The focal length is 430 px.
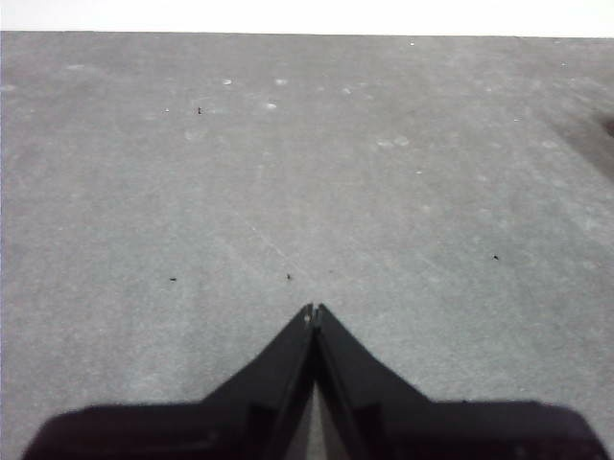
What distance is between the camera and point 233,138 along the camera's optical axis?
1.393 feet

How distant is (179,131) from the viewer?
0.427 meters

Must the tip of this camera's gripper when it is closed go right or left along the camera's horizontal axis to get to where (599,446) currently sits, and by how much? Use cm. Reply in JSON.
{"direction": "right", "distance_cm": 3.5}

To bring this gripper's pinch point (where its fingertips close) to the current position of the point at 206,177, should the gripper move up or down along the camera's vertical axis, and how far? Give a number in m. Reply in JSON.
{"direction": "up", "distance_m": 0.072}

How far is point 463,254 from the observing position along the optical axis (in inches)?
12.26

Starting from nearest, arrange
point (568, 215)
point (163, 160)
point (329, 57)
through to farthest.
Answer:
point (568, 215) < point (163, 160) < point (329, 57)

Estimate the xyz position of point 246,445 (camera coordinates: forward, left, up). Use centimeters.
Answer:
(5.3, 0.8, -2.6)

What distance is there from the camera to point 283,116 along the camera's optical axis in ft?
1.531

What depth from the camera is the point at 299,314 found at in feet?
0.399

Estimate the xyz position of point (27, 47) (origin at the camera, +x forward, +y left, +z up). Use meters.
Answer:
(0.585, 0.385, 0.247)

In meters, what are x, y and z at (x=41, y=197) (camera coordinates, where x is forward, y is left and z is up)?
(0.335, 0.208, 0.025)

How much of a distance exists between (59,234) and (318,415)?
0.219m

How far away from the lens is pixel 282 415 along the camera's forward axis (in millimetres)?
79

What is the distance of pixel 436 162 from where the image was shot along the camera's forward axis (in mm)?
410

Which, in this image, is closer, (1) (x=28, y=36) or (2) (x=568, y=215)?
(2) (x=568, y=215)

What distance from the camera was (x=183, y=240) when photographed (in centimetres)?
30.7

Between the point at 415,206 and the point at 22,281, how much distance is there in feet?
0.918

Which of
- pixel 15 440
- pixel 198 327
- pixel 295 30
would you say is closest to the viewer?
pixel 15 440

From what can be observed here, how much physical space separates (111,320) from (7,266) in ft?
0.290

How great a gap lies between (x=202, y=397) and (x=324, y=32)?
63.1 cm

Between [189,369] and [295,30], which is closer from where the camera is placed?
[189,369]

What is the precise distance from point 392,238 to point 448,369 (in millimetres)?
110

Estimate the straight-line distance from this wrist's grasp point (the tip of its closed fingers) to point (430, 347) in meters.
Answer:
0.139

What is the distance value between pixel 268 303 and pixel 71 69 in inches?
17.65

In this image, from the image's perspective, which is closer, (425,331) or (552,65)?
(425,331)

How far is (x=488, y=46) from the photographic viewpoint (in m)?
0.692

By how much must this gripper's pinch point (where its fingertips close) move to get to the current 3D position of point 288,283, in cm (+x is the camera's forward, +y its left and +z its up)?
(14.8, 1.7, -0.7)
